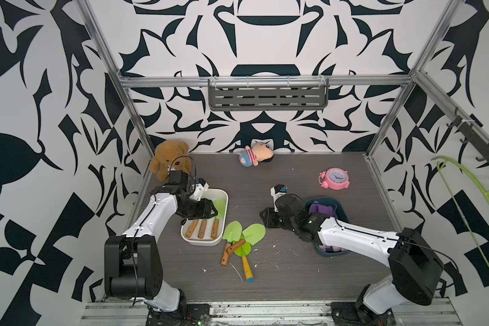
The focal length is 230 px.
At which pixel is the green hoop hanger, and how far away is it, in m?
(439, 164), 0.801 m
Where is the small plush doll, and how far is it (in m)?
(261, 152), 1.134 m
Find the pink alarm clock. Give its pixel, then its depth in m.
(334, 178), 1.097 m
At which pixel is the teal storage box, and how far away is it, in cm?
(341, 213), 95.8 cm
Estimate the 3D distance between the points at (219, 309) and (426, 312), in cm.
70.3
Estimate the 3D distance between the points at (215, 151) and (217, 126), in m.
0.17
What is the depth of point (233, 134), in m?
1.18
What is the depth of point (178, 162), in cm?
98.8
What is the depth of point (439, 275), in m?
0.47
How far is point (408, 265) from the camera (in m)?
0.44
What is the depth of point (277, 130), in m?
1.16
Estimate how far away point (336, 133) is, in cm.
118.9
